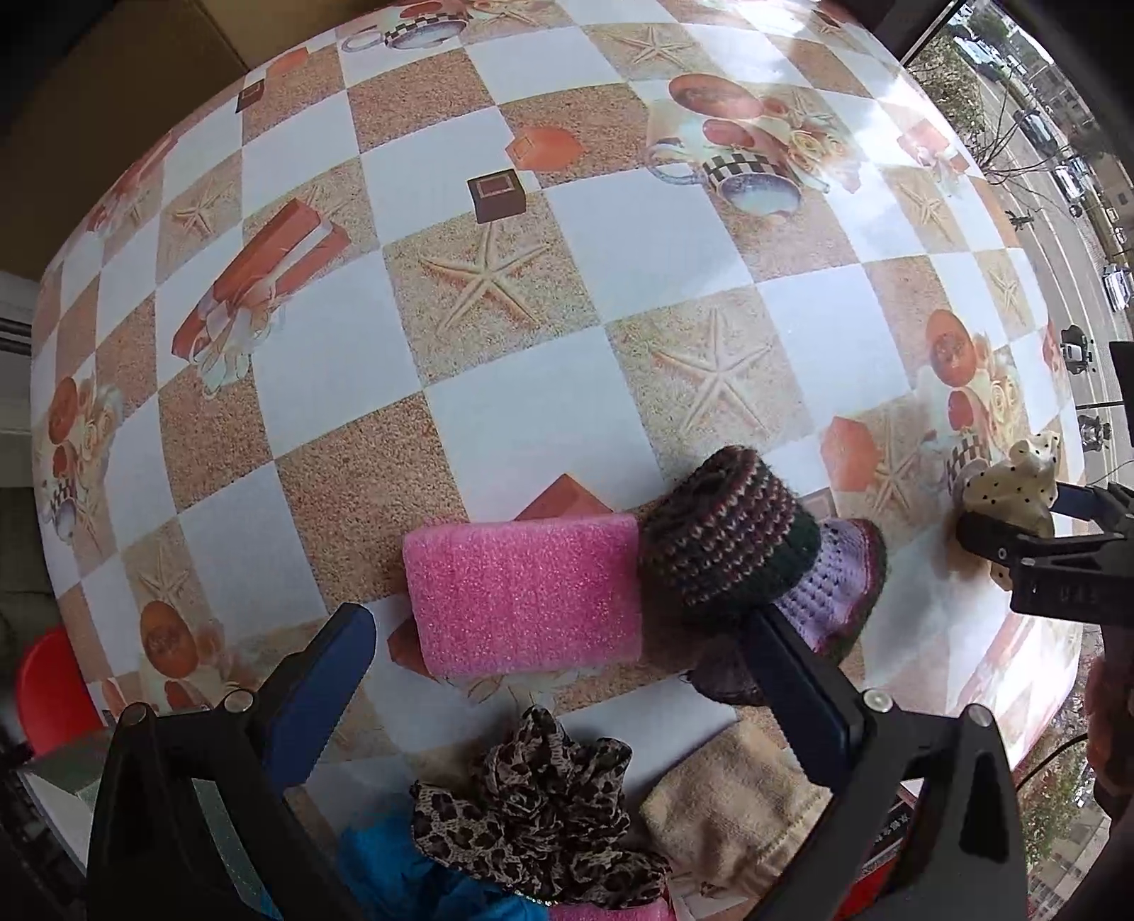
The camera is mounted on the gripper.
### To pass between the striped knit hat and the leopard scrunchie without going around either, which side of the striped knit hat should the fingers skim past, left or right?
Left

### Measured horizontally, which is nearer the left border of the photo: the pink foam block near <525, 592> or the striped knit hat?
The pink foam block

